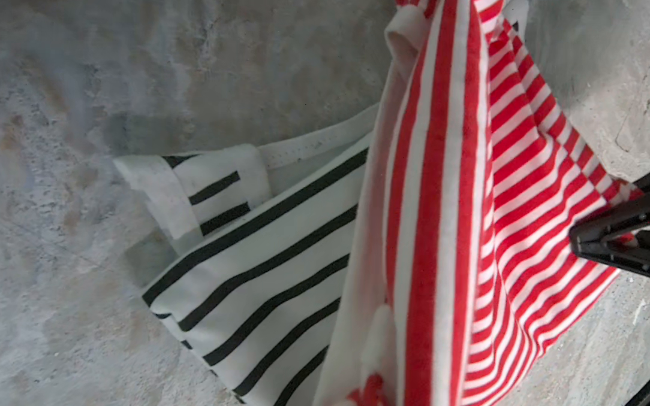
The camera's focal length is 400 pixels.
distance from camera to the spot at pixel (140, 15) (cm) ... 16.8
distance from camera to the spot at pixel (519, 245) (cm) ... 18.3
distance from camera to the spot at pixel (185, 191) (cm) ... 18.2
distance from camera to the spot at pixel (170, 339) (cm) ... 19.7
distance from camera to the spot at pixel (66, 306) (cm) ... 18.4
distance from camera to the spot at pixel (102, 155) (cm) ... 17.5
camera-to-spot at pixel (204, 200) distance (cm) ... 18.5
